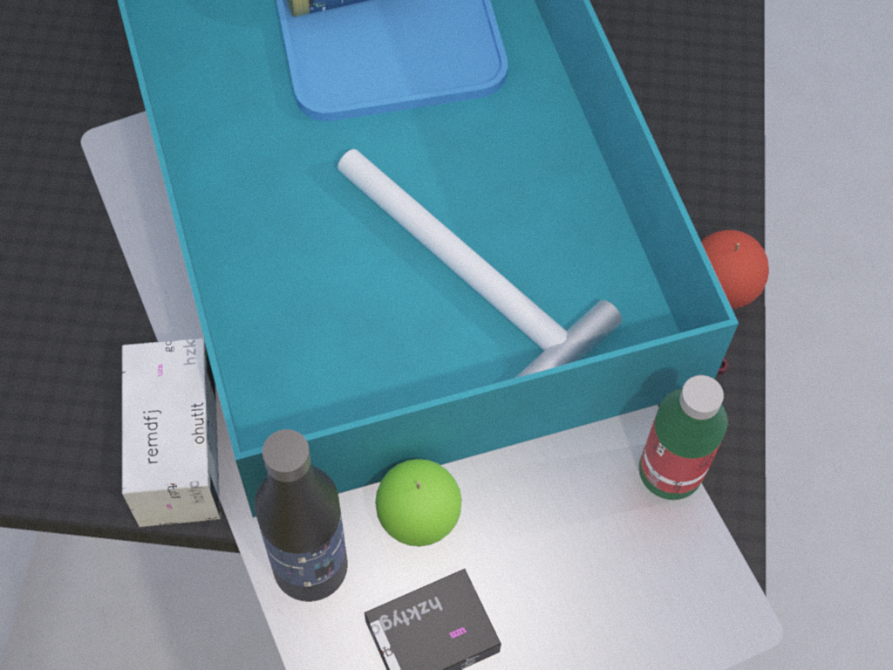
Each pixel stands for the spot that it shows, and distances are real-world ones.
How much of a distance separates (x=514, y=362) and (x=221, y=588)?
83.6cm

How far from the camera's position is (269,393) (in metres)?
1.163

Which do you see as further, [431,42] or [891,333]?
[891,333]

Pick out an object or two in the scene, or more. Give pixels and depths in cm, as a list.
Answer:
- bottle [300, 520]: 94.5 cm

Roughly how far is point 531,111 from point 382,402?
0.335 metres

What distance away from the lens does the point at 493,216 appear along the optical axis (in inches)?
49.25

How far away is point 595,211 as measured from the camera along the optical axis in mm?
1256

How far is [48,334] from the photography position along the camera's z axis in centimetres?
119.0

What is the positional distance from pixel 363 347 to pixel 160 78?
354mm

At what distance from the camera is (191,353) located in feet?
3.611

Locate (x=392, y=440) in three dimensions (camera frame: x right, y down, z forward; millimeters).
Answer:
(-42, 82, 1065)

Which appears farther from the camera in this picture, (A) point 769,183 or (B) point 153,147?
(A) point 769,183

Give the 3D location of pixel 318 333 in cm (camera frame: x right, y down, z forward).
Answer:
(-11.1, -0.1, 119.1)

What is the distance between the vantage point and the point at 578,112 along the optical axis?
1.308 meters

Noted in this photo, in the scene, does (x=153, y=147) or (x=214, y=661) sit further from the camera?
(x=214, y=661)

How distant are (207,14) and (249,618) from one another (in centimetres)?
85.1

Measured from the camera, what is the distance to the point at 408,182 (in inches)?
49.88

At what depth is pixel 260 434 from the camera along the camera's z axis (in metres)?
1.146
